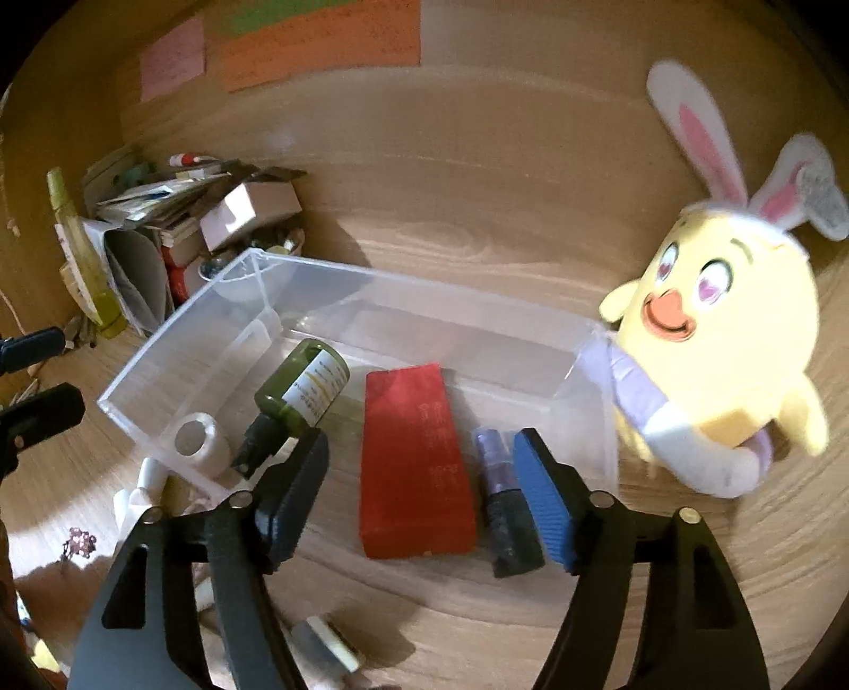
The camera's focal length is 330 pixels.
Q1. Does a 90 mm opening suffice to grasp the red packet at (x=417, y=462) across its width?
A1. yes

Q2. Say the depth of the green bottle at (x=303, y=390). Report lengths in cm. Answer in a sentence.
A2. From the lens, the green bottle at (x=303, y=390) is about 18.0 cm away.

